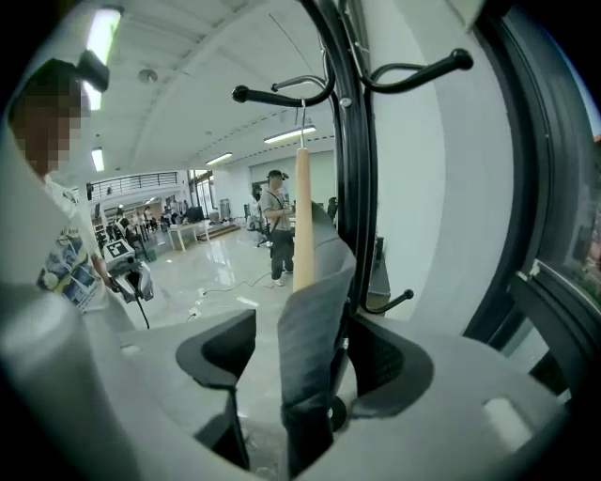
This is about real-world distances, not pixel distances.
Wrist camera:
The distance from point x=273, y=341 to point x=318, y=190 is 4.0 meters.
Measured from the camera, point x=318, y=190 is 4.2 meters away.
The distance from the camera to point x=316, y=193 is 4.3 meters.
The 3D distance between point x=207, y=184 and point x=215, y=217 comes to 1.4 meters.
Checking point x=215, y=217 against point x=331, y=204, the farther from the camera turns out to be point x=215, y=217.
The distance from the camera to point x=277, y=128 is 2.8 meters.
Seen from the camera, point x=273, y=341 lies at a depth of 1.2 meters.
